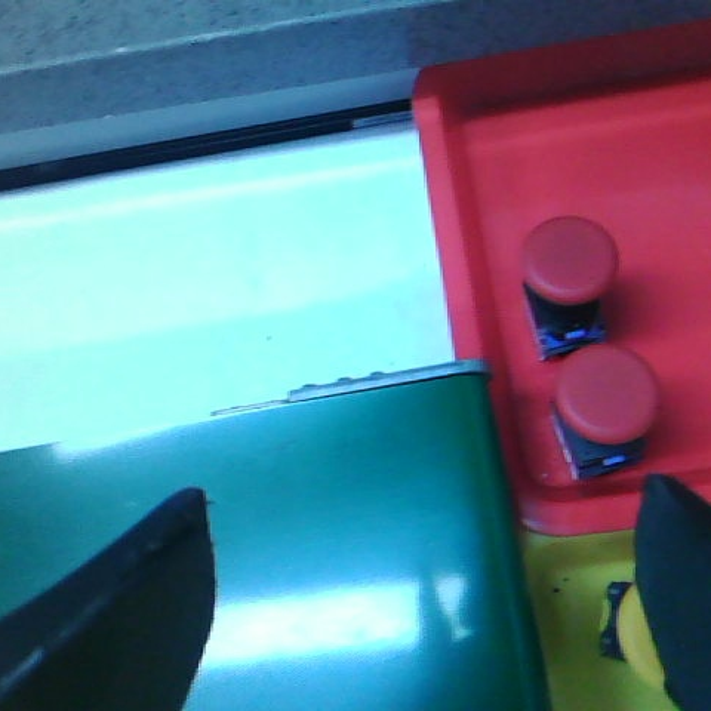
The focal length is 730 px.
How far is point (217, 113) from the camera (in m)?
0.396
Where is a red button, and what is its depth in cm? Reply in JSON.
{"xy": [606, 388], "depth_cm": 26.4}
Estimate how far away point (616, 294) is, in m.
0.359
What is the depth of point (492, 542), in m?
0.259
